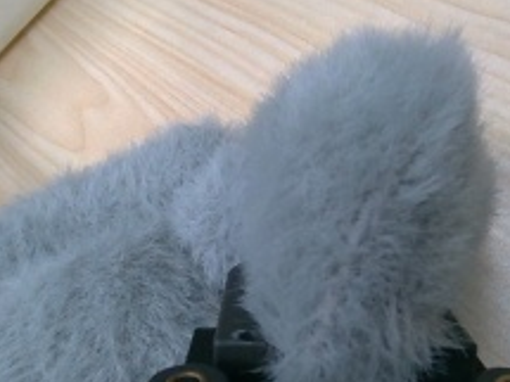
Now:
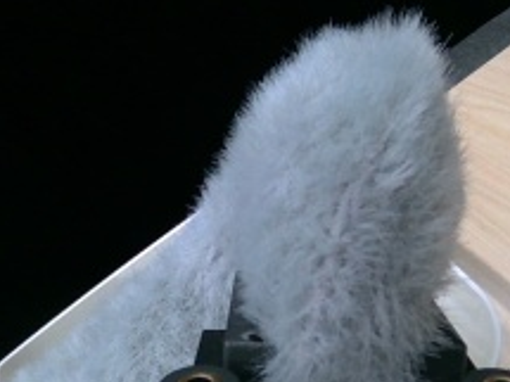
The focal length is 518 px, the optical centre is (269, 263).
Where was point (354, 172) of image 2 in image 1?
moved
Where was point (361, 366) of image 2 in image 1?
moved
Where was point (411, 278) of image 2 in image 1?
moved
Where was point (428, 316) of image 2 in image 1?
on the gripper
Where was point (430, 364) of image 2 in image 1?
on the gripper
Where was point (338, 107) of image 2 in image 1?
moved
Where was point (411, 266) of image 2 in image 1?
moved
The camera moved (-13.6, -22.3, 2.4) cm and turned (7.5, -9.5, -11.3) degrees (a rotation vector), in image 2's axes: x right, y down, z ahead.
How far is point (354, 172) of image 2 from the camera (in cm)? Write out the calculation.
In image 1: it moved, so can't triangulate
Depth ≈ 7.8 cm
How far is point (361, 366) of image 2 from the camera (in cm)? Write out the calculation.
In image 1: it moved, so can't triangulate
Depth ≈ 7.5 cm
